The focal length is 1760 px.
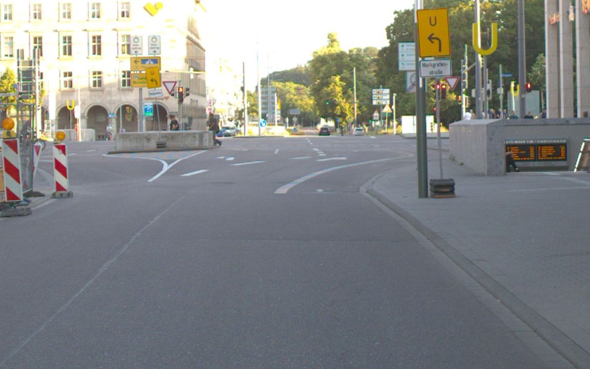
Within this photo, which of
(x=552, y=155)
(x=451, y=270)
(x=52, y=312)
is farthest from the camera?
(x=552, y=155)

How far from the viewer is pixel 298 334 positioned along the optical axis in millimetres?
12916

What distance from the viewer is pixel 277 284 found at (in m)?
16.9

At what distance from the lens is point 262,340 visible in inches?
495

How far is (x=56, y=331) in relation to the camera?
12.9 m

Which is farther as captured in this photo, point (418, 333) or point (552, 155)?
point (552, 155)

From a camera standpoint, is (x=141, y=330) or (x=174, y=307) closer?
(x=141, y=330)

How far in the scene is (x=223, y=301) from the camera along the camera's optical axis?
50.1 feet

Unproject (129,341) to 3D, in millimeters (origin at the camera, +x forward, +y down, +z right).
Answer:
(12407, 1094, -1164)

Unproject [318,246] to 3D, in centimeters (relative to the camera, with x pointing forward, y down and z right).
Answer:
(2174, 75, 29)

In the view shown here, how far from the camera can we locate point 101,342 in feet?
40.3

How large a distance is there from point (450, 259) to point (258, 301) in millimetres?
5374

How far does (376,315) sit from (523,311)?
1200 millimetres

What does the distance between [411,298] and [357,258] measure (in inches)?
171

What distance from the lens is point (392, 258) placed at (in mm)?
20138

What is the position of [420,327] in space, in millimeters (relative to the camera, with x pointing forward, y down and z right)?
(13530, 1083, 955)

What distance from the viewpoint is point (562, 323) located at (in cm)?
1352

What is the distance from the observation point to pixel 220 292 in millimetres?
15953

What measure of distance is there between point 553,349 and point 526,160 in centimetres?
3584

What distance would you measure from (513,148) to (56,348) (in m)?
33.4

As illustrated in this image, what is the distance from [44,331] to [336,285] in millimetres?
4593

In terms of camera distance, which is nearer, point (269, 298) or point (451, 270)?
point (269, 298)

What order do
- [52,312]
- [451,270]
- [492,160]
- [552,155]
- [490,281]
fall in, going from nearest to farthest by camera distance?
[52,312] → [490,281] → [451,270] → [492,160] → [552,155]
